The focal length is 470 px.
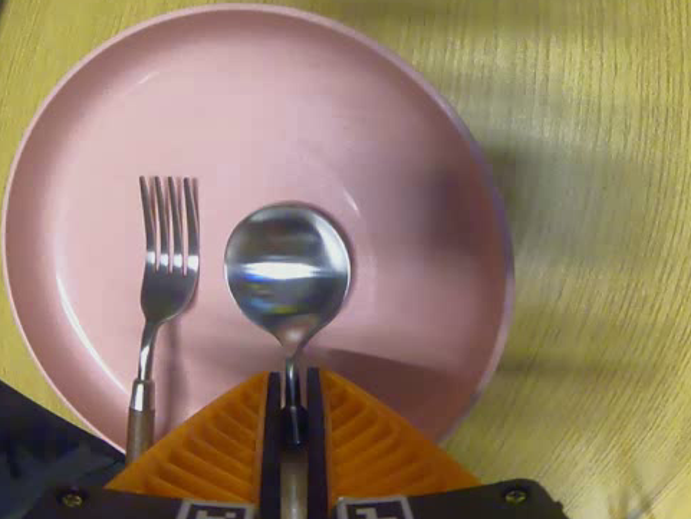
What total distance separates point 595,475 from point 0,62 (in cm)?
38.4

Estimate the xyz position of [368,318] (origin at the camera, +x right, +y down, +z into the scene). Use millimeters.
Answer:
(8, 24, 166)

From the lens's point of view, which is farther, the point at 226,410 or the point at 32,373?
the point at 32,373

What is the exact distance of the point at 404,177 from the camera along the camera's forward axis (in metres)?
0.149

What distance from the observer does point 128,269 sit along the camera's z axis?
180 mm

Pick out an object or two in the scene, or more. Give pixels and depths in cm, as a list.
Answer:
- yellow wood-grain table (660, 89): 13.8 cm
- pink plate (257, 104): 15.6 cm

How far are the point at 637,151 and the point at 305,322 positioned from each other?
0.139 metres

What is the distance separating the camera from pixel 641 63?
13.7 centimetres

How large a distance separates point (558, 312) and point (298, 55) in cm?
14.0

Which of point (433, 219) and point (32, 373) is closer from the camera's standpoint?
point (433, 219)

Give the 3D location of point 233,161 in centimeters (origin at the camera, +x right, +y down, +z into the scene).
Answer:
(-4.0, -4.0, 16.3)

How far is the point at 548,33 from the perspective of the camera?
5.59 inches

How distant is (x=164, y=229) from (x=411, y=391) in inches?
4.51

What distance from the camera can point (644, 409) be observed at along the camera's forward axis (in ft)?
0.530

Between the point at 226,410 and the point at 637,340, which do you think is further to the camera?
the point at 637,340

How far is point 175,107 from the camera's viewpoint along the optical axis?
0.160 m

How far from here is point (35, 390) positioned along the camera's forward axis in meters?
0.219

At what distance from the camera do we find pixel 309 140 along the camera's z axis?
15.6 centimetres
